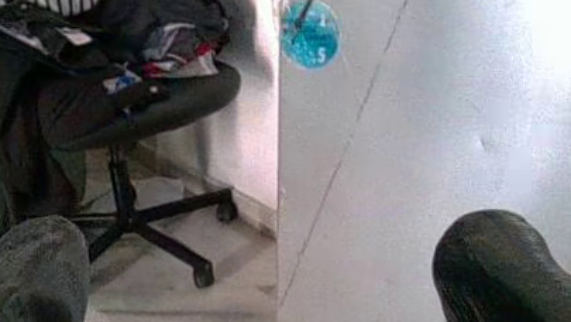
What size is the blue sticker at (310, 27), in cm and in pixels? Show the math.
True size ~ 5.7 cm
Endpoints: (310, 4), (310, 67)
Apparent size = 67 - 4 = 63 px
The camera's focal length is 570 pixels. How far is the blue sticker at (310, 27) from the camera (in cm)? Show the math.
Depth = focal length * true size / apparent size = 570 * 5.7 / 63 = 51.6 cm
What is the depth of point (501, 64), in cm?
43.1
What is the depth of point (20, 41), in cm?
98.8
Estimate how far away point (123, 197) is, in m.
1.388
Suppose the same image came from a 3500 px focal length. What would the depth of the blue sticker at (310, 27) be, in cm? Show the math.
Depth = focal length * true size / apparent size = 3500 * 5.7 / 63 = 316.7 cm
